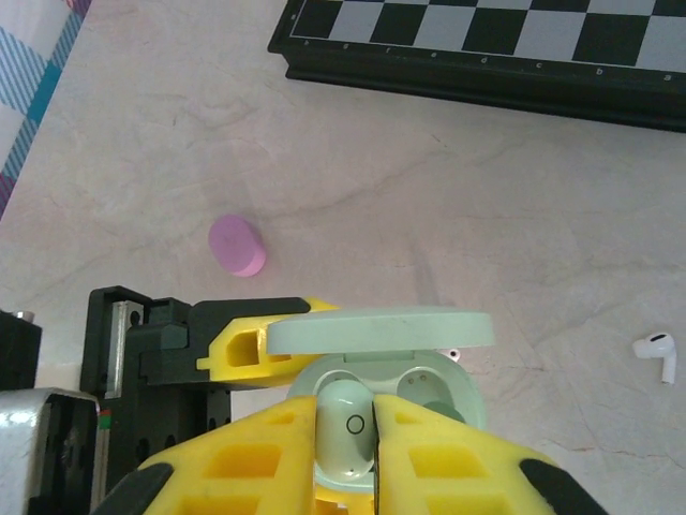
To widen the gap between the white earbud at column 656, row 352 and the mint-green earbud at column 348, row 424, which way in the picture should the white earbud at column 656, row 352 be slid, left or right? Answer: Right
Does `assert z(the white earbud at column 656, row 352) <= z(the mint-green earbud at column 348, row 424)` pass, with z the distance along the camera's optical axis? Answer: No
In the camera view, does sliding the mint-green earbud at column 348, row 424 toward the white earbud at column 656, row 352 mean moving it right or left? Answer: Right
